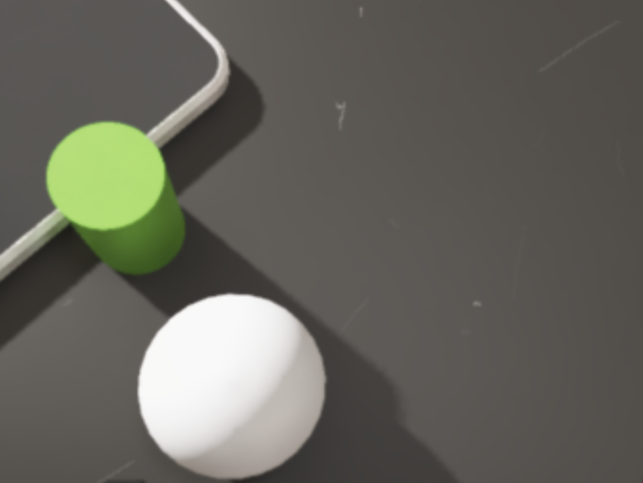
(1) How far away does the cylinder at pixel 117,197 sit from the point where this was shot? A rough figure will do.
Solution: That's 17 cm.
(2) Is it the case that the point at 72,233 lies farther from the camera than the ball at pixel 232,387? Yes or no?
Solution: yes
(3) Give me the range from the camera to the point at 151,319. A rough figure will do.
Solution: I'd say 20 cm.
